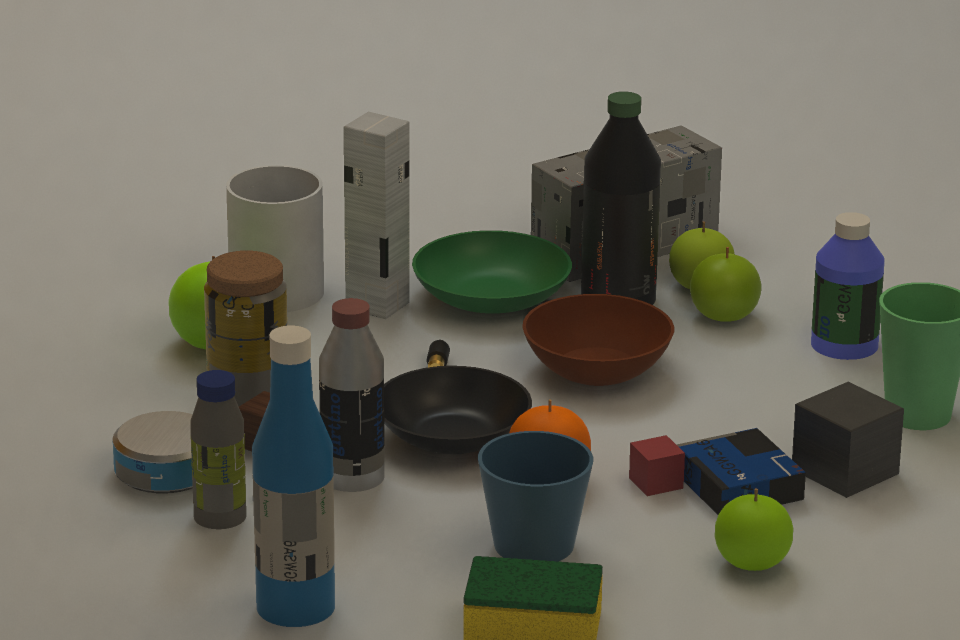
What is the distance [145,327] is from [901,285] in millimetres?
677

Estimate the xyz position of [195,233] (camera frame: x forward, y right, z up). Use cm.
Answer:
(298.4, -27.2, 8.3)

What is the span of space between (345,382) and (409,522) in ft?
0.403

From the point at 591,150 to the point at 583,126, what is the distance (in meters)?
0.436

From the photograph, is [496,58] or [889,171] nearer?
[889,171]

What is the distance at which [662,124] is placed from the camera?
3.236m

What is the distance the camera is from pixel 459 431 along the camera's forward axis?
2.621 m

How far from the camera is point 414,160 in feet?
10.323

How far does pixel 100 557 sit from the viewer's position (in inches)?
96.00

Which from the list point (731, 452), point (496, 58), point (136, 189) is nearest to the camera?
point (731, 452)

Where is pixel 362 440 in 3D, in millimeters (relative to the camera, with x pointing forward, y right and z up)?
(2516, -95, -97)

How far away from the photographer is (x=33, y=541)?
8.070 ft

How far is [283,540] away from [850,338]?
655 mm

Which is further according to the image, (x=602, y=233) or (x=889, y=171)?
(x=889, y=171)

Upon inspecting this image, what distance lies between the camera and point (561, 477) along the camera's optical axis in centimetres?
246.7

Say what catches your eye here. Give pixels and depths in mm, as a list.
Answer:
- sponge [532,600]: 2311 mm
- bottle [848,291]: 2726 mm

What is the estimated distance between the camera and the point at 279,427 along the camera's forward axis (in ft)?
7.500

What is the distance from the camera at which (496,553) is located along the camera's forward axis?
2.449 metres
